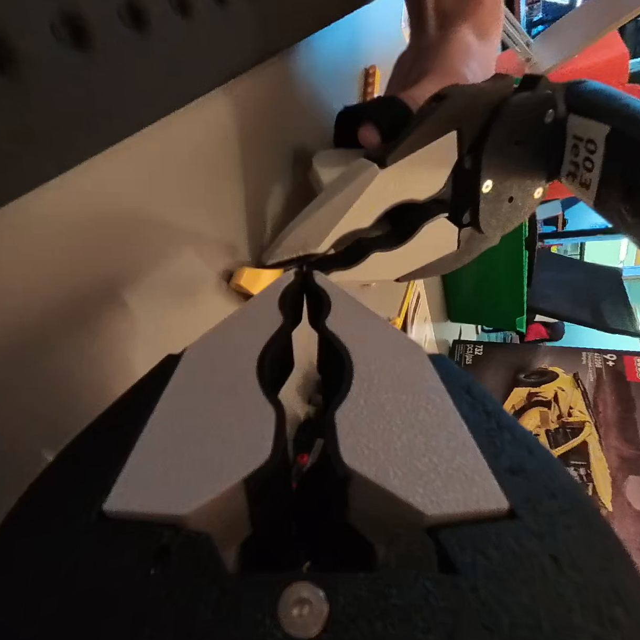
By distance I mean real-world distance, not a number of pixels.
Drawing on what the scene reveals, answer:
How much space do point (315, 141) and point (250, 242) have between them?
0.09 meters

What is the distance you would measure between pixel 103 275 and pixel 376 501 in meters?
0.10

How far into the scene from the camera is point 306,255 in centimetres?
18.9

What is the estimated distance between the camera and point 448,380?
0.09 metres

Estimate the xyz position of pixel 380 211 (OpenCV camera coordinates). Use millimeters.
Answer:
(27, -49, 192)

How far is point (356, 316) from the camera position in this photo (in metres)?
0.11

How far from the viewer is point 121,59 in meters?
0.11

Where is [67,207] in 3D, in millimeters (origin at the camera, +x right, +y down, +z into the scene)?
(-68, -31, 113)

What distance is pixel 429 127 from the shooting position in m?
0.18

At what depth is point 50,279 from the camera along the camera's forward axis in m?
0.11

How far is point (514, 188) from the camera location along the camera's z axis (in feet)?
0.72

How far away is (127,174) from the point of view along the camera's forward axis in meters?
0.13

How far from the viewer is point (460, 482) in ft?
0.23

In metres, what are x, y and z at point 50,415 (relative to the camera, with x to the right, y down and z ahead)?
(-0.071, 0.025, 0.109)

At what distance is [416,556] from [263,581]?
0.83 inches

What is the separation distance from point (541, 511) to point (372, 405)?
1.26 inches
